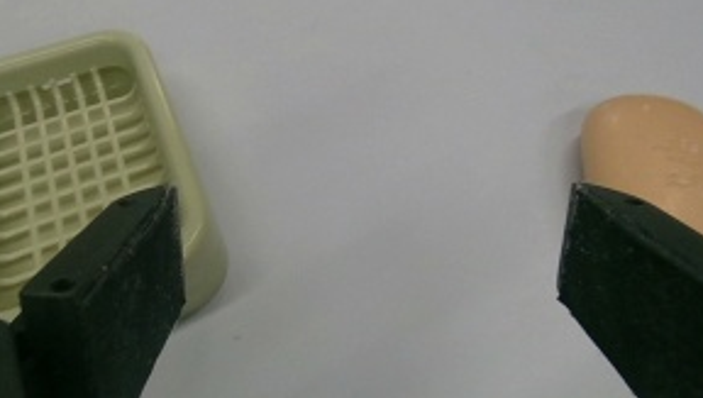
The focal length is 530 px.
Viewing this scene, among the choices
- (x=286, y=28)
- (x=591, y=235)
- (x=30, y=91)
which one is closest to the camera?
(x=591, y=235)

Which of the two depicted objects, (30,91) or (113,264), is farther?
(30,91)

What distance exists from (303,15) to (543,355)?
0.194 m

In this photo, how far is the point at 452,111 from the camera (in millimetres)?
241

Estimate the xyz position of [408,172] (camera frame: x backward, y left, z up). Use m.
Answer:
(-0.222, -0.023, 0.011)

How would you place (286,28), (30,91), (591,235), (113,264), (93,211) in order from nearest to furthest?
(113,264), (591,235), (93,211), (30,91), (286,28)

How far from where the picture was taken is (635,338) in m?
0.083

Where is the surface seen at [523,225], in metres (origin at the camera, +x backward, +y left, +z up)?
(-0.210, -0.066, -0.010)

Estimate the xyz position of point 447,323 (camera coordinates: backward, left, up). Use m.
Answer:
(-0.188, -0.033, -0.043)

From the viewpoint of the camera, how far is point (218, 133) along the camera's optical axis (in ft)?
0.754

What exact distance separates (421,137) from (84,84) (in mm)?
149

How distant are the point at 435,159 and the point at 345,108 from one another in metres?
0.047

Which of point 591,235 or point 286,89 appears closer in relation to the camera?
point 591,235

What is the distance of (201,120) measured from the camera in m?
0.233

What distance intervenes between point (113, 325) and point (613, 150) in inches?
7.60

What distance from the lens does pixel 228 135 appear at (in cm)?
22.9

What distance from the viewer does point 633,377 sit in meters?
0.083

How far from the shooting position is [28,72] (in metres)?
0.209

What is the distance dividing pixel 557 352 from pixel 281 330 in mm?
94

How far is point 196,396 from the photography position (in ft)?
0.564

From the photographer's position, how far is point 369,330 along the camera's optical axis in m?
0.186

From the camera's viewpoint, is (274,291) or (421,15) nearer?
(274,291)
